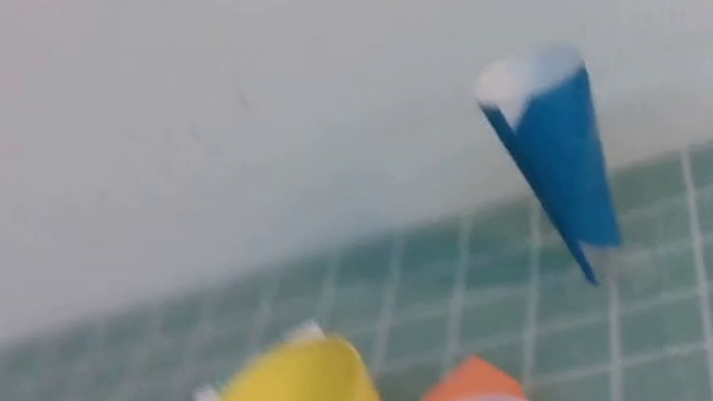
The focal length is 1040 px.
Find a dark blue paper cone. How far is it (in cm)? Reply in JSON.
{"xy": [534, 97], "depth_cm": 49.8}
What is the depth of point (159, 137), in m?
0.684
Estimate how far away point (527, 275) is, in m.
0.613
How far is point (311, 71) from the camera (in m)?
0.645
